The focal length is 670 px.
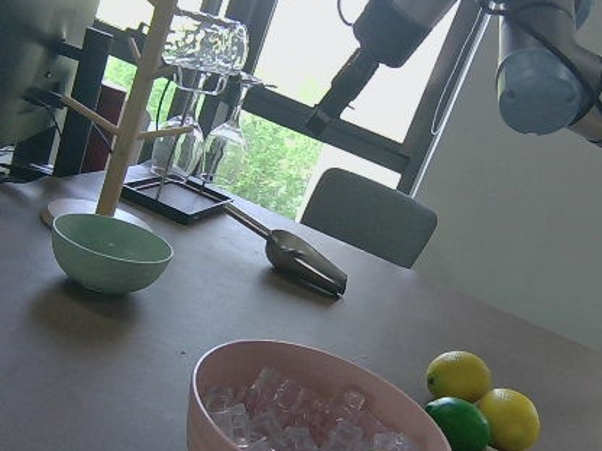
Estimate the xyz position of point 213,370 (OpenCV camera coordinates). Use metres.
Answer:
(-0.066, 0.110, 0.509)

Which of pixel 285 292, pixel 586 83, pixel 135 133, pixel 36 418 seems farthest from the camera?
pixel 285 292

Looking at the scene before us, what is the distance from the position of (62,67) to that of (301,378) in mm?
834

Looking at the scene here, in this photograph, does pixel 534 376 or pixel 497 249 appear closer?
pixel 534 376

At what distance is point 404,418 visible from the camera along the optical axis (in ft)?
1.774

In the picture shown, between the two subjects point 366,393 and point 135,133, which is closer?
point 366,393

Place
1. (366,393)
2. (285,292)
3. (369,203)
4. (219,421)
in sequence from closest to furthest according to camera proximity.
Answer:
(219,421) → (366,393) → (285,292) → (369,203)

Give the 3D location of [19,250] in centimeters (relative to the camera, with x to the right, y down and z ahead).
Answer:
(-32.1, 3.0, 78.8)

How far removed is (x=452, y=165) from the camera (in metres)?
2.345

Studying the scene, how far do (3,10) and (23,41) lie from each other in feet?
0.307

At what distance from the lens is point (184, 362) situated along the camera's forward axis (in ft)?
2.215

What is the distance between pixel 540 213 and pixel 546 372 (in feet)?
4.429

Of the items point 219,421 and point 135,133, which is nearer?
point 219,421

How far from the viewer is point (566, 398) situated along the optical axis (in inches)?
37.80

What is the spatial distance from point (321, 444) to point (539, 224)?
76.82 inches

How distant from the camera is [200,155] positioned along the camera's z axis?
122.8 centimetres

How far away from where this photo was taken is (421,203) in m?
2.395

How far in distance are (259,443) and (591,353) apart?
98.0cm

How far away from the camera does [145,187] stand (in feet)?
3.906

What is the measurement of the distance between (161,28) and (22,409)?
524 millimetres

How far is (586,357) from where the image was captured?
47.37 inches

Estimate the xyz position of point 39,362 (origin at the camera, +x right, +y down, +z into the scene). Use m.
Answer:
(-0.226, 0.119, 0.589)

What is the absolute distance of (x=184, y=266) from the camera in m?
0.925
